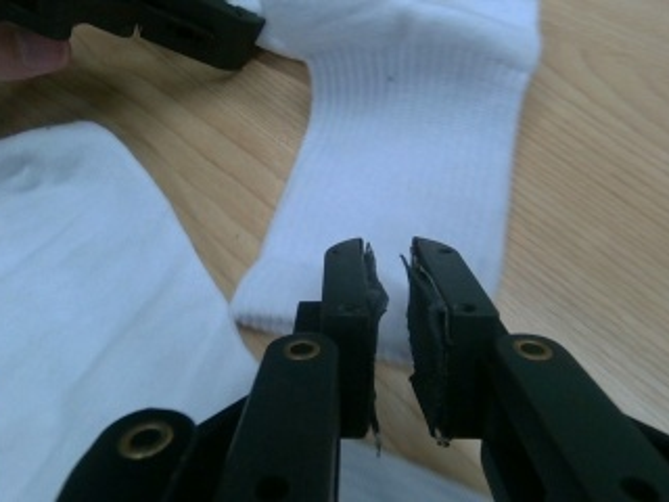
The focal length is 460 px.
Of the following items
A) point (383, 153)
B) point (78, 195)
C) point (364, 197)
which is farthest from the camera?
point (78, 195)

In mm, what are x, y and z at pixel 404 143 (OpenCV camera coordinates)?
(23, -36, 151)

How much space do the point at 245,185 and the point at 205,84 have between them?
0.057m

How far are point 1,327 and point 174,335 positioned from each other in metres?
0.066

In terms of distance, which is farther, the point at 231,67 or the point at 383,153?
the point at 231,67

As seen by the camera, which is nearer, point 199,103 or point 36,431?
point 36,431

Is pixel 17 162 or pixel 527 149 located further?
pixel 17 162

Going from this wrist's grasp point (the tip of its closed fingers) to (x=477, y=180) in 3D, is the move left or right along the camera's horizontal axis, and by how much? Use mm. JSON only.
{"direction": "right", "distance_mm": 32}

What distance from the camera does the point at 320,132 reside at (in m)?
0.163

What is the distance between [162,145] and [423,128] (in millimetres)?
101

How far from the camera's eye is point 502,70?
0.501 feet

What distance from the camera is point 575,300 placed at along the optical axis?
4.76 inches

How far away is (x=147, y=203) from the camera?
0.166 m

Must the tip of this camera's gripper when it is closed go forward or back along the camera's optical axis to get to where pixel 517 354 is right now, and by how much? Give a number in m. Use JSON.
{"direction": "back", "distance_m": 0.047}

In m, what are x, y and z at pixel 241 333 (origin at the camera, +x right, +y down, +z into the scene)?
(-0.026, 0.024, 0.131)

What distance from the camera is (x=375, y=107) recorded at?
16.1 cm

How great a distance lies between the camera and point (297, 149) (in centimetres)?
16.4

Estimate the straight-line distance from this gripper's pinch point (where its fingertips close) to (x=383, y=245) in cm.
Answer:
0.8

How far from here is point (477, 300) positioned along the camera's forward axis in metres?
0.074

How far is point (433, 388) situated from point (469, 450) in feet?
0.143

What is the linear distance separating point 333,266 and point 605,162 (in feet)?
0.335

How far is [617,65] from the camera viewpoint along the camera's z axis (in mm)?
151

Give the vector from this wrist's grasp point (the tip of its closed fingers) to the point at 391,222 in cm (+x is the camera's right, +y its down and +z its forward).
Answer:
(0.3, -1.4, 0.5)

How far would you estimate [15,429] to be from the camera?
0.139 meters

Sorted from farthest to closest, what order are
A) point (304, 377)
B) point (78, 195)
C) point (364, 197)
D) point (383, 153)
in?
point (78, 195) > point (383, 153) > point (364, 197) > point (304, 377)

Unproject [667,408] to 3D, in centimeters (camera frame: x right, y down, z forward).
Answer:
(8.0, 3.8, 10.5)

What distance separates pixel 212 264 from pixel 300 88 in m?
0.077
